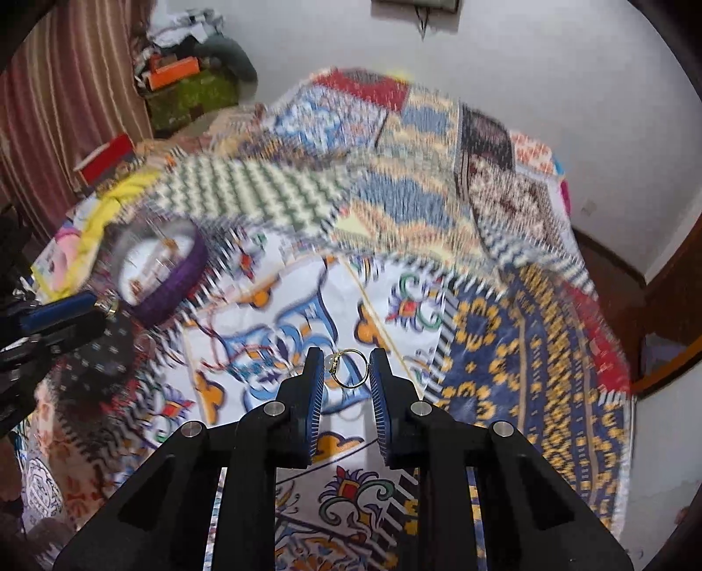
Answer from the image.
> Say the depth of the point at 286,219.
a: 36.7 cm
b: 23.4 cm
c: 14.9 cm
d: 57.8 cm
b: 23.4 cm
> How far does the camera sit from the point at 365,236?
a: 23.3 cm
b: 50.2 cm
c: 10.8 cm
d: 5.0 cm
a: 23.3 cm
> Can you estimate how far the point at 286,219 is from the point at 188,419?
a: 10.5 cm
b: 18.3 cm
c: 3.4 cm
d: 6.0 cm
b: 18.3 cm
